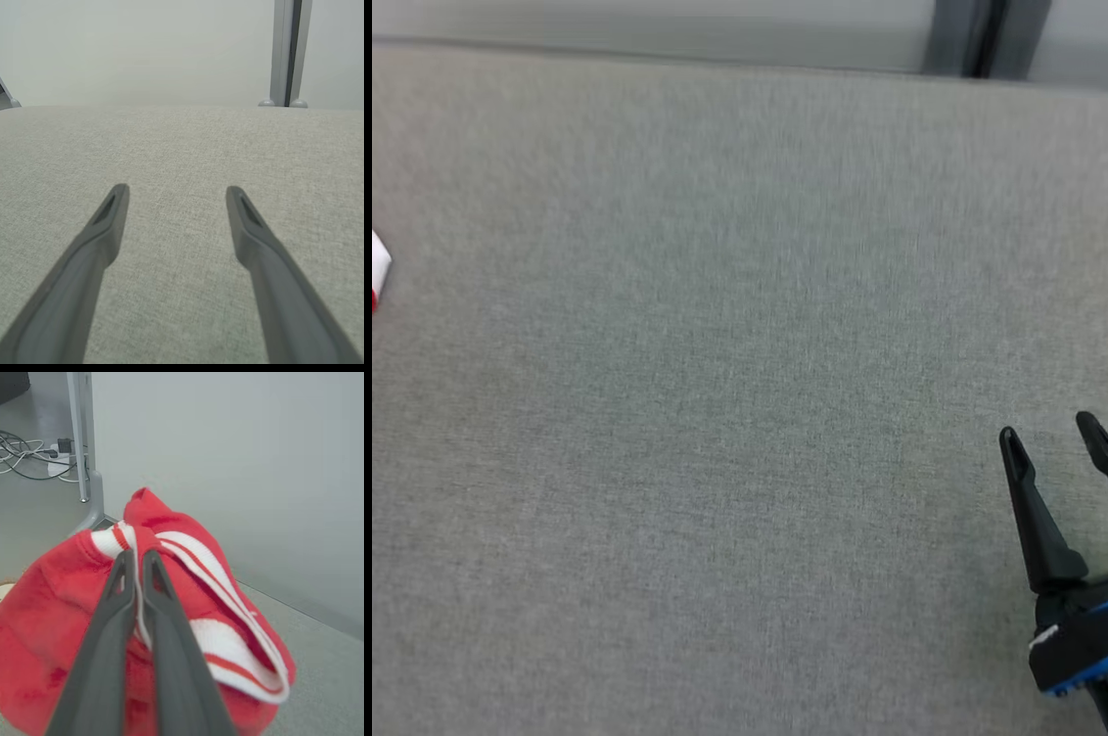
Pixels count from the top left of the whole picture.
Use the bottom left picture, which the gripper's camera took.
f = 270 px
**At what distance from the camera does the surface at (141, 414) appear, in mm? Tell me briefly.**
Measured from the camera, the surface at (141, 414) is 617 mm away.

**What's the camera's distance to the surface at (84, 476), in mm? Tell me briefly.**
The surface at (84, 476) sits 863 mm from the camera.

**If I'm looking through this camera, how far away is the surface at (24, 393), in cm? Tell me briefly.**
The surface at (24, 393) lies at roughly 145.7 cm from the camera.

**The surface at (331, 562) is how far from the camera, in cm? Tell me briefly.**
The surface at (331, 562) lies at roughly 65.7 cm from the camera.

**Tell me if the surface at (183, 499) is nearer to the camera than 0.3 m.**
no

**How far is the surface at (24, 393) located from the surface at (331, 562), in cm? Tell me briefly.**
The distance from the surface at (24, 393) to the surface at (331, 562) is 179.6 cm.

